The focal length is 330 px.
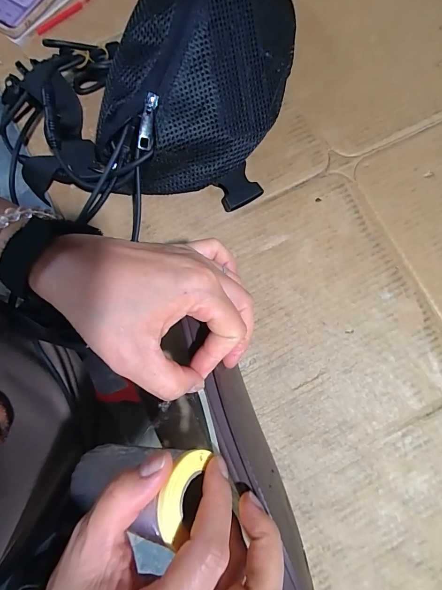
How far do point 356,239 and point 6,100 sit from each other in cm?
37.3

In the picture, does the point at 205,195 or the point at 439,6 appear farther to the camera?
the point at 439,6

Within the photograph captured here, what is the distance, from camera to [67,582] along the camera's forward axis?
0.16 m

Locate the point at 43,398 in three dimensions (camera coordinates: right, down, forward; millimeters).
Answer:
(-177, 101, 317)

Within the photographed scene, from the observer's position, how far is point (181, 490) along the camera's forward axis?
17.1cm

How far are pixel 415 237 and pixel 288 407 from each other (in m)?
0.21

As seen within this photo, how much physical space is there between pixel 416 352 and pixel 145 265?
26.2 cm

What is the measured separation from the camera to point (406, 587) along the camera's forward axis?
0.907 feet

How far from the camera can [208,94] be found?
27.2 centimetres

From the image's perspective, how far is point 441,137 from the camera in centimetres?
35.1

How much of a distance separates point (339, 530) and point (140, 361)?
0.24 meters

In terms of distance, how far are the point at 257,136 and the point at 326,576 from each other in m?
0.38

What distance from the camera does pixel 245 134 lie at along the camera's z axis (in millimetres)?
295

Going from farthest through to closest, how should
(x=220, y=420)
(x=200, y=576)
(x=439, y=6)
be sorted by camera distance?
(x=439, y=6) → (x=220, y=420) → (x=200, y=576)

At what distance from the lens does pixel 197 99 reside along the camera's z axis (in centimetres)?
27.1

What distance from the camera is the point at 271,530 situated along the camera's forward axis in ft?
0.56

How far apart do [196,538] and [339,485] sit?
0.591ft

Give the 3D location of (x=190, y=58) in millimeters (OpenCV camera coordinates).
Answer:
(-26, -192, 260)

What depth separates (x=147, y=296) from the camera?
173 millimetres

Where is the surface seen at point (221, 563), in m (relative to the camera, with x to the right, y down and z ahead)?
(0.000, 0.120, 0.149)

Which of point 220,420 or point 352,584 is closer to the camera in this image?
point 220,420

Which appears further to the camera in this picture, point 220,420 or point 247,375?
point 247,375

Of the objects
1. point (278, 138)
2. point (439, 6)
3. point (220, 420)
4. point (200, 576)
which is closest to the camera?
point (200, 576)
